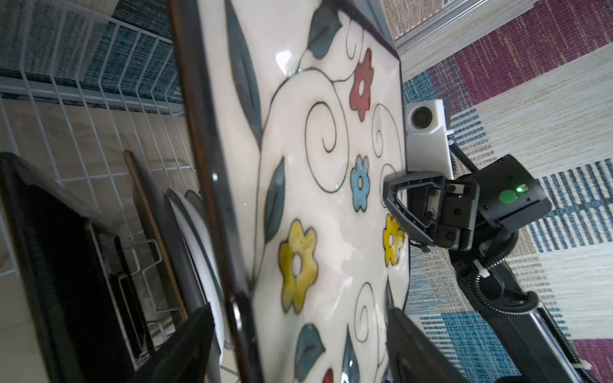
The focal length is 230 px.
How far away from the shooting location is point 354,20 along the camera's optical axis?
12.4cm

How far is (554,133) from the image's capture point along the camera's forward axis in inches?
20.99

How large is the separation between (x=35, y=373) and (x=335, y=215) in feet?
1.114

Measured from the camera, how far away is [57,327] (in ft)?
0.350

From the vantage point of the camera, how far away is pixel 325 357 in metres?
0.115

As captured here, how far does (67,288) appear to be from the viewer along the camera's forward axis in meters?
0.117

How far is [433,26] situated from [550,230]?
1.745 feet

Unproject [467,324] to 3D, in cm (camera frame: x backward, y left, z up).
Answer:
(-67.4, -44.7, -34.6)

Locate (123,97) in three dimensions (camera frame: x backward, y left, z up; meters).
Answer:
(-0.365, 0.296, 0.142)

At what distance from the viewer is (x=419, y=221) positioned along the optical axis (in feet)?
0.723

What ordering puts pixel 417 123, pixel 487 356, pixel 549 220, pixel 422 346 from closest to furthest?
pixel 422 346
pixel 417 123
pixel 549 220
pixel 487 356

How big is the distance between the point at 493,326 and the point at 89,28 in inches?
24.42

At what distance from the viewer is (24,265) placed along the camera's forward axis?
0.340 ft

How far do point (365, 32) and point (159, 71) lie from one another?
39.3 centimetres

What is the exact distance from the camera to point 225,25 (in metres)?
0.061

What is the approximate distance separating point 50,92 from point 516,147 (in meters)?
0.880

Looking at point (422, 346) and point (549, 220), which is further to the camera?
point (549, 220)

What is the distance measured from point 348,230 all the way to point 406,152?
138 millimetres

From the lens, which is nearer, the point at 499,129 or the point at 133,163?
the point at 133,163

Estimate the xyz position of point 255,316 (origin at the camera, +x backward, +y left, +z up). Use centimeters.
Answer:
(-7.5, 1.7, -3.7)

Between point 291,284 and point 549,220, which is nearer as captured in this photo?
point 291,284

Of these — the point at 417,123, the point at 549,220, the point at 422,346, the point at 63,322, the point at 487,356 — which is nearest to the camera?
the point at 422,346

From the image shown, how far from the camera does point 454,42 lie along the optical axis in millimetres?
592
